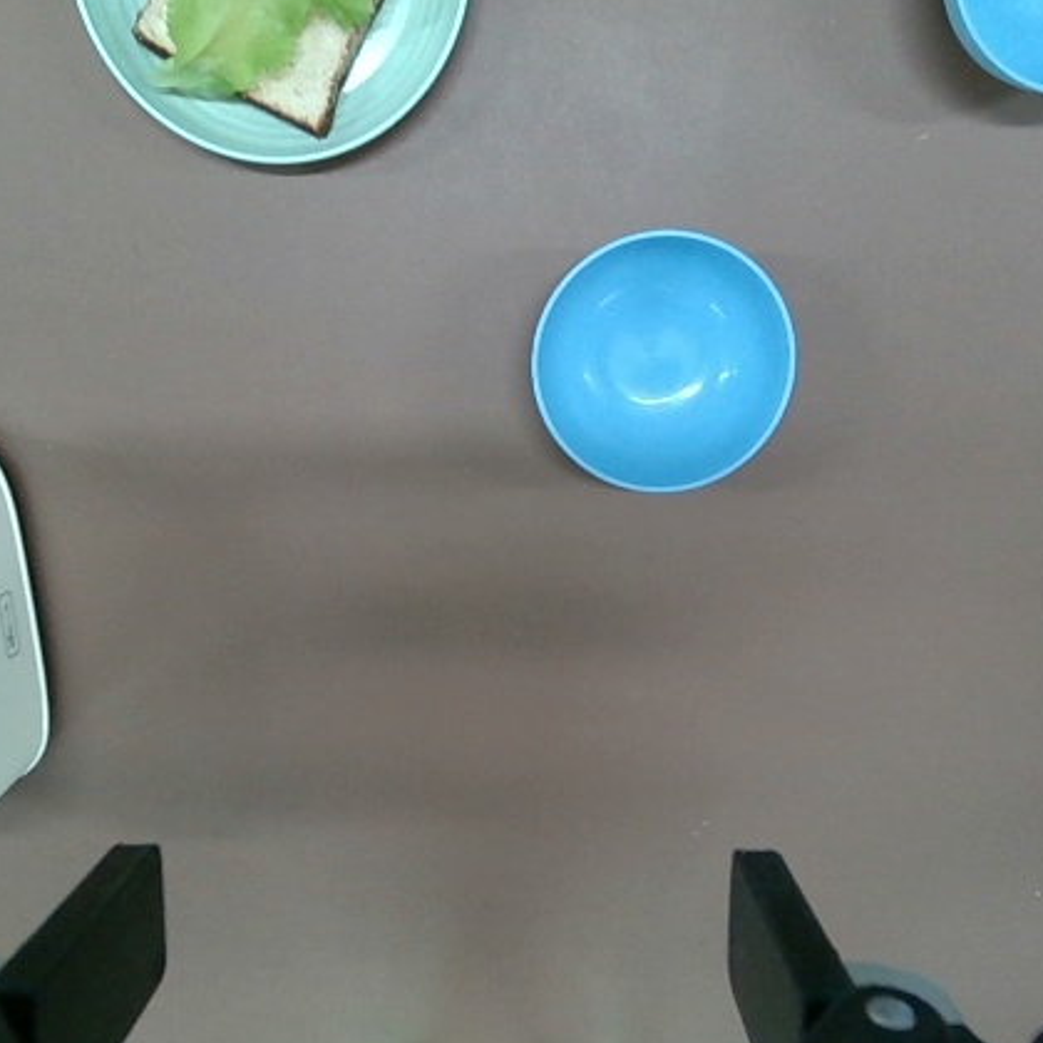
The duller blue bowl seen at (x=666, y=341) is approximately 133 millimetres in width.
